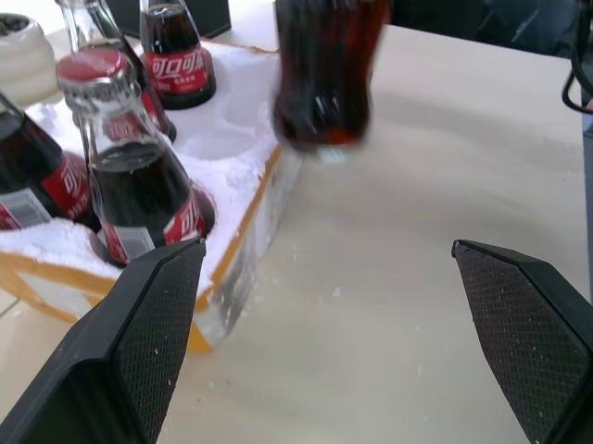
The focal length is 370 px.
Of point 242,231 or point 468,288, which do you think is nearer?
point 468,288

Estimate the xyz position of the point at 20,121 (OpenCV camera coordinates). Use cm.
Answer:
(-14.0, -5.3, 18.5)

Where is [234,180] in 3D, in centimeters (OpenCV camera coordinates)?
(-3.7, -2.6, 22.3)

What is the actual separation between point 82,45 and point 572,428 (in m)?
0.29

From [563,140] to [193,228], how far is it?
43.9cm

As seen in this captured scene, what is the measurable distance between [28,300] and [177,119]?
0.572ft

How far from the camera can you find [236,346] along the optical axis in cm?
25.2

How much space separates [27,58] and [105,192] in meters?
0.38

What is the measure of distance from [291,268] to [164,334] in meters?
0.22

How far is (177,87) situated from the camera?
1.019 feet

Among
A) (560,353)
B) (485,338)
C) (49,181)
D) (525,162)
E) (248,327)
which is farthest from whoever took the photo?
(525,162)

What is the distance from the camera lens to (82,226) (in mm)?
217

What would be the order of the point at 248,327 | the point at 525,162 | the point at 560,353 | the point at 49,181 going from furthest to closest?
the point at 525,162, the point at 248,327, the point at 49,181, the point at 560,353

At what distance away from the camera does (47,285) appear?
0.658 ft

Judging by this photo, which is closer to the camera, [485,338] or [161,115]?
[485,338]

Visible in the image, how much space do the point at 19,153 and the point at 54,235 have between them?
0.04 m

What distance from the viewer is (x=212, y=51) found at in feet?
1.09

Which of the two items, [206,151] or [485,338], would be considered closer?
[485,338]

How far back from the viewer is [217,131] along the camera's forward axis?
0.30 meters

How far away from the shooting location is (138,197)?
0.17m

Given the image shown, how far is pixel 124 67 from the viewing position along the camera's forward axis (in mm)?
141

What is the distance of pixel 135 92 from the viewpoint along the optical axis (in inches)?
5.80

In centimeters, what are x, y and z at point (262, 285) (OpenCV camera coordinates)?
(-2.6, 4.7, 28.3)
